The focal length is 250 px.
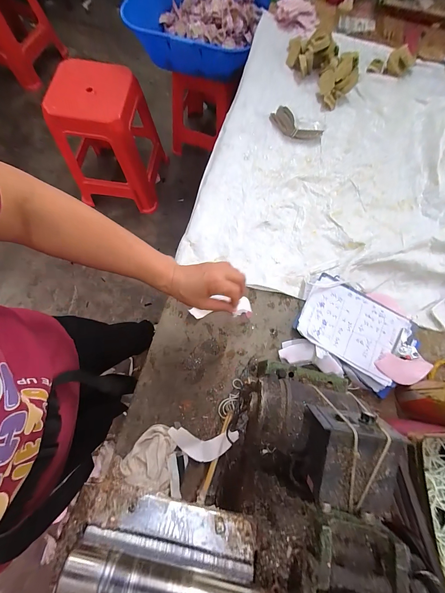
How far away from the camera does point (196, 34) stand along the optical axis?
1.00 metres

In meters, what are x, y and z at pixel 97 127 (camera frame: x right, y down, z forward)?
(-0.468, -0.636, 0.945)

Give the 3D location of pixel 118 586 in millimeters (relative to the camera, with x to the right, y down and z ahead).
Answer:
(-84, 233, 202)

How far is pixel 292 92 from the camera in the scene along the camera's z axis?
73.3cm

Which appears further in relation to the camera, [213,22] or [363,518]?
[213,22]

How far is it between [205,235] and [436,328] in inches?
21.74

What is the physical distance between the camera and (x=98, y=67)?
3.253 feet

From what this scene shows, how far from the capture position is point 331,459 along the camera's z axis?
0.903ft

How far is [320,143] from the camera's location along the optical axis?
680 millimetres

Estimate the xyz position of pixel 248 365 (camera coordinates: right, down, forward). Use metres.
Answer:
(0.051, 0.138, 0.501)

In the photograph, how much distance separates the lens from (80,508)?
0.25m

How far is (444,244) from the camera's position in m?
0.58

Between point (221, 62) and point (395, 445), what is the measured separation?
1242mm

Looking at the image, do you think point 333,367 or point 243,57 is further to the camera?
point 243,57

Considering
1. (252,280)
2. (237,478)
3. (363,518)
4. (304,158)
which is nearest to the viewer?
(363,518)

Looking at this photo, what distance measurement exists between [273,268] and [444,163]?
1.792 feet

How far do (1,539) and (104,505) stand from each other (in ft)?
0.35

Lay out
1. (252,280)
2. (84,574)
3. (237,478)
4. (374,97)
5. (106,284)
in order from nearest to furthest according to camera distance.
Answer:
(84,574)
(237,478)
(252,280)
(374,97)
(106,284)

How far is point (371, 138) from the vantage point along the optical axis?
69.6 cm

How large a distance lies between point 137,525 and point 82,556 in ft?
0.17

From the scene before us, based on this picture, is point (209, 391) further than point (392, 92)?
No

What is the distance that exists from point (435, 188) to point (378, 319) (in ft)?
1.27

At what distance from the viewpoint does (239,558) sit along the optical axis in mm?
243
